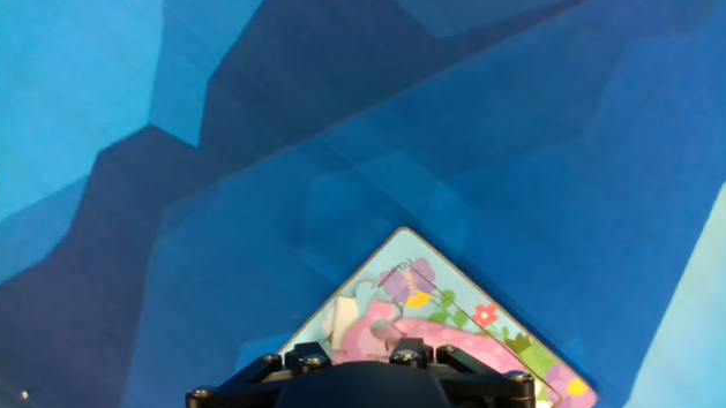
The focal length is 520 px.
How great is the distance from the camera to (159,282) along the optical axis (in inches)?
10.79

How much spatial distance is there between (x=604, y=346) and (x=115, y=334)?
26.4cm

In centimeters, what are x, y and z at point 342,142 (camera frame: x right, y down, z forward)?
(-1.0, -2.9, 24.9)

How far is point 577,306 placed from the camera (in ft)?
0.896

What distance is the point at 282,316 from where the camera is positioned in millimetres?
279

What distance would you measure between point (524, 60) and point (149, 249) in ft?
0.672

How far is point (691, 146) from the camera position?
246mm

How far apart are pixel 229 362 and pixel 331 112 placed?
0.491 feet

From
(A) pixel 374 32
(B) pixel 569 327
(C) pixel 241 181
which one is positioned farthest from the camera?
(B) pixel 569 327

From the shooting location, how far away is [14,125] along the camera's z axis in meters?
0.250

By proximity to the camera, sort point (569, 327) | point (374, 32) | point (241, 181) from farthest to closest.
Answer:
1. point (569, 327)
2. point (241, 181)
3. point (374, 32)

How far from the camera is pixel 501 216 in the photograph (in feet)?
0.848

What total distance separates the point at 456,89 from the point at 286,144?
84mm

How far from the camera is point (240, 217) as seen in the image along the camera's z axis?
0.860 ft

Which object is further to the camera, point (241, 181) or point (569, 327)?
point (569, 327)

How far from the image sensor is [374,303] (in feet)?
0.894

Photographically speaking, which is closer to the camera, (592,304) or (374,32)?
(374,32)

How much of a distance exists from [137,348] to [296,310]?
0.091 m

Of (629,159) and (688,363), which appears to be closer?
(629,159)

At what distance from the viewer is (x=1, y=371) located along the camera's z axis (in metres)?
0.293

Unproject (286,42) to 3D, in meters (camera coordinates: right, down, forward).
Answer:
(-0.034, -0.073, 0.236)

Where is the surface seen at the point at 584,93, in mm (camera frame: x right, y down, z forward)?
(101, -50, 240)

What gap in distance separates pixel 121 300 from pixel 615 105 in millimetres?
265
